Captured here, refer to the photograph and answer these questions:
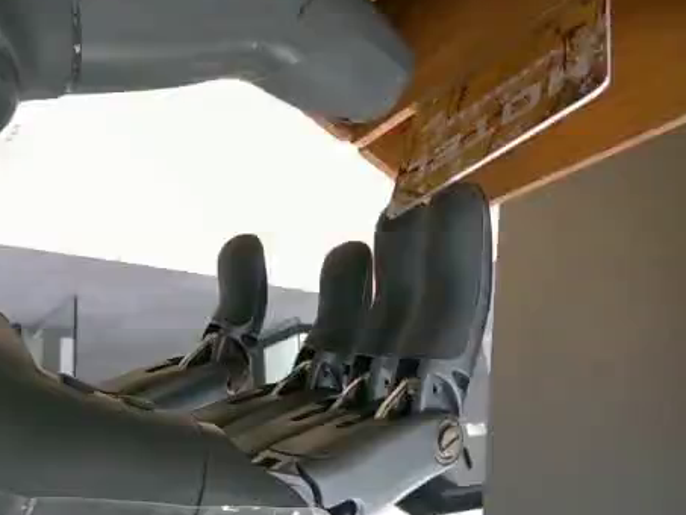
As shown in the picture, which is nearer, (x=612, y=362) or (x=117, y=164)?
(x=612, y=362)

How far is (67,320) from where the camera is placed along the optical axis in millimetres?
3385

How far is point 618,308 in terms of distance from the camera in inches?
9.78

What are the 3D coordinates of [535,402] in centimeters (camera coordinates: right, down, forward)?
(7.9, 5.9, 26.0)

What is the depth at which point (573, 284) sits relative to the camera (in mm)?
271

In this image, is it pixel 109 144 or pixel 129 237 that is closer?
pixel 109 144

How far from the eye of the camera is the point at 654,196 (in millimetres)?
257

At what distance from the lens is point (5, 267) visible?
2670 millimetres

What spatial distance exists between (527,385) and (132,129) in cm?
25.7

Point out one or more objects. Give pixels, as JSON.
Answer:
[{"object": "card", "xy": [505, 90]}]

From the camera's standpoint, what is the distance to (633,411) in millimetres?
226

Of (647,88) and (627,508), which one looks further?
(627,508)

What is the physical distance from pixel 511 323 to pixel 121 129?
0.787ft

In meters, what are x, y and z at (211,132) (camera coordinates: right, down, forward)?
(-0.074, -0.071, 0.388)

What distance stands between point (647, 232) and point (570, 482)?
10.3 cm

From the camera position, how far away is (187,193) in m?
0.468

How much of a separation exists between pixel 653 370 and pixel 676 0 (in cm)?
13.1

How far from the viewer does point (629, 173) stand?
273 millimetres
